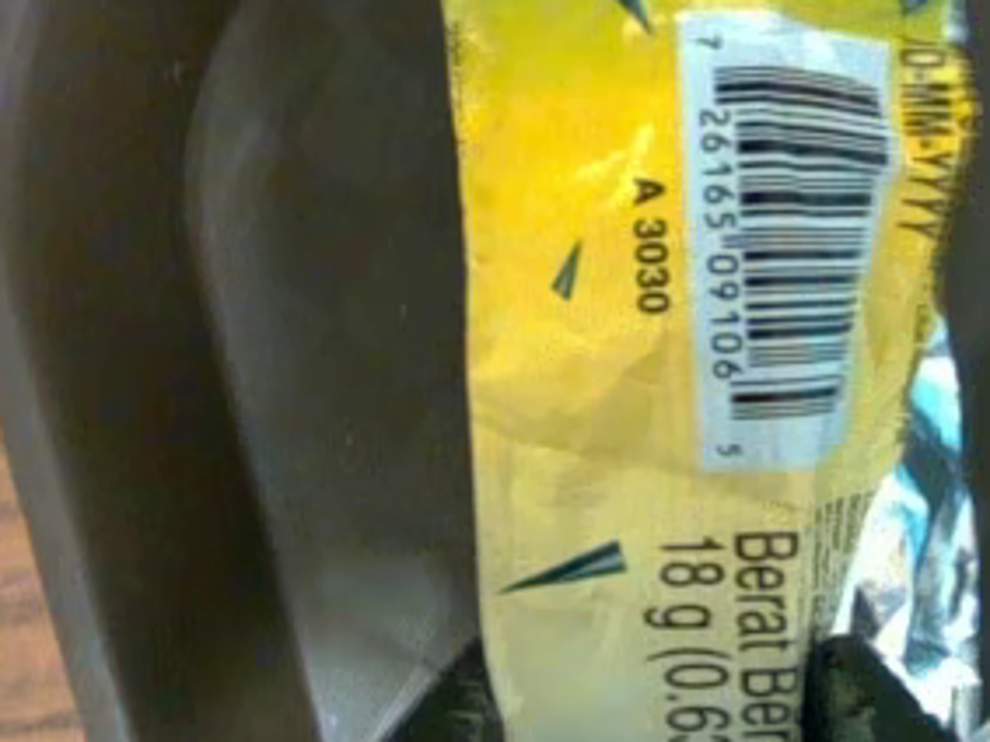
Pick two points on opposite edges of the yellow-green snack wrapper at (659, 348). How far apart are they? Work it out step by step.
Real size ≈ 3.2 cm
Endpoints: (470, 345), (914, 353)
Size in pixels = √((914 - 470)² + (353 - 345)²) = 444 px
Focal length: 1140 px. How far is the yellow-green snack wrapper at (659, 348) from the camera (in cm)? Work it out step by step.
Depth = focal length × real size / size in pixels = 1140 × 3.2 / 444 = 8.2 cm
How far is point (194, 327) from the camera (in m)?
0.115
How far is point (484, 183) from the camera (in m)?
0.076
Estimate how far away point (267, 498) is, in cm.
11.6
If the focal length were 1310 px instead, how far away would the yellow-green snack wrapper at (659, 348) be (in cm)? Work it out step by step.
Depth = focal length × real size / size in pixels = 1310 × 3.2 / 444 = 9.4 cm
